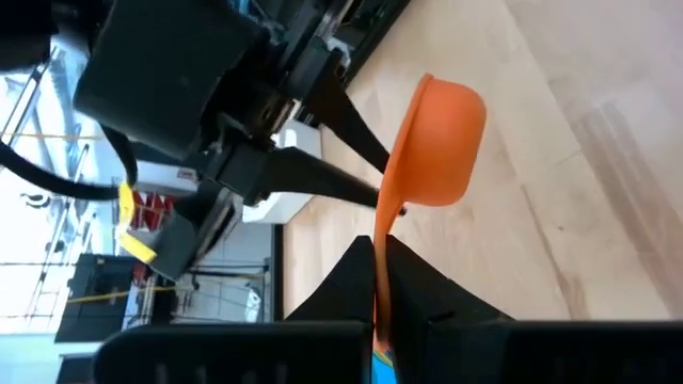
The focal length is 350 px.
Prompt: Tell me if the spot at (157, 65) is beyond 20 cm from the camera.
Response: no

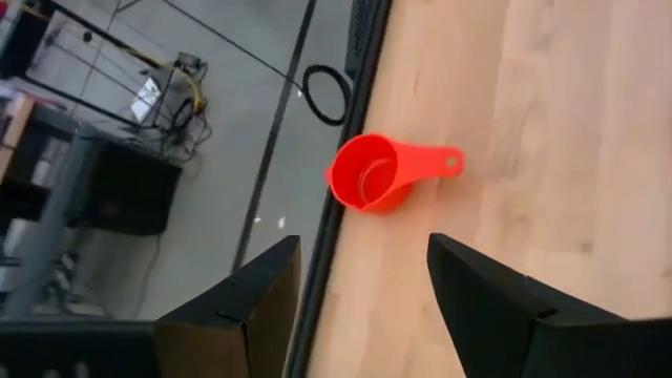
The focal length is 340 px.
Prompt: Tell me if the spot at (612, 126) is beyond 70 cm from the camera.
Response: no

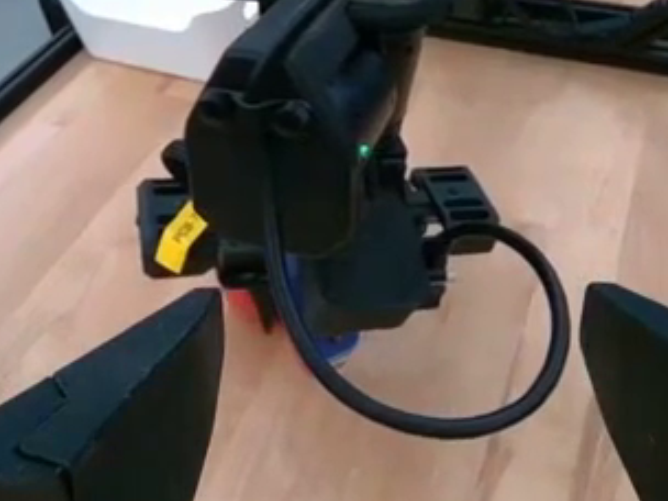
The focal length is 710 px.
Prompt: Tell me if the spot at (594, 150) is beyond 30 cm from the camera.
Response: yes

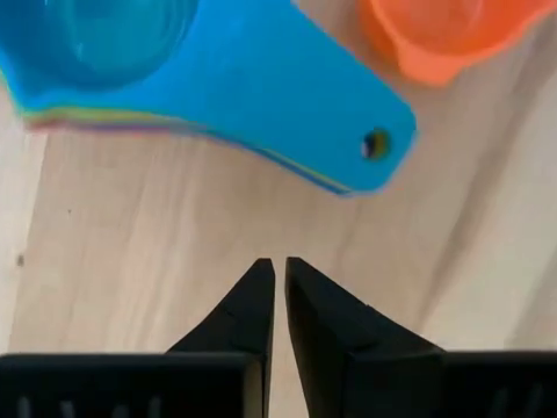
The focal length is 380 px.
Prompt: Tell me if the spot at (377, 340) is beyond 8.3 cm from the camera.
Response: no

